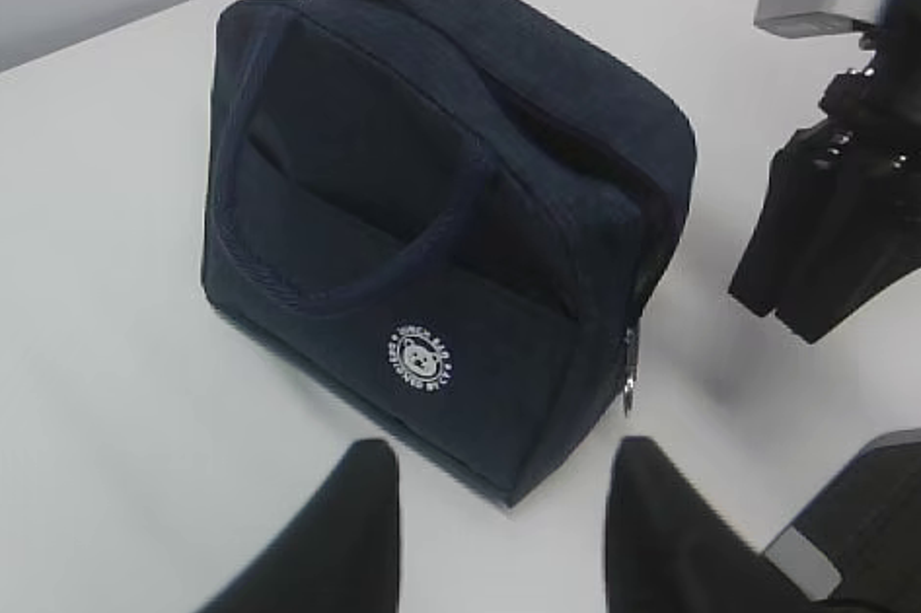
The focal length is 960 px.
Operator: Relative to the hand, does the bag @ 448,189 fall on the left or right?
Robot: left
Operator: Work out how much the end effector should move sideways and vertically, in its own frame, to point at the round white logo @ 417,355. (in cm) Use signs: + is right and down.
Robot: [-3.6, 13.4]
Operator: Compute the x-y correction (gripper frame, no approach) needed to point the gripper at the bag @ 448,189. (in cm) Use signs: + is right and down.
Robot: [-1.9, 4.6]
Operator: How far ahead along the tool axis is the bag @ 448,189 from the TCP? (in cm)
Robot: 28.2
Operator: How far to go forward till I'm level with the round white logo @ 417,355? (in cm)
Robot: 30.4
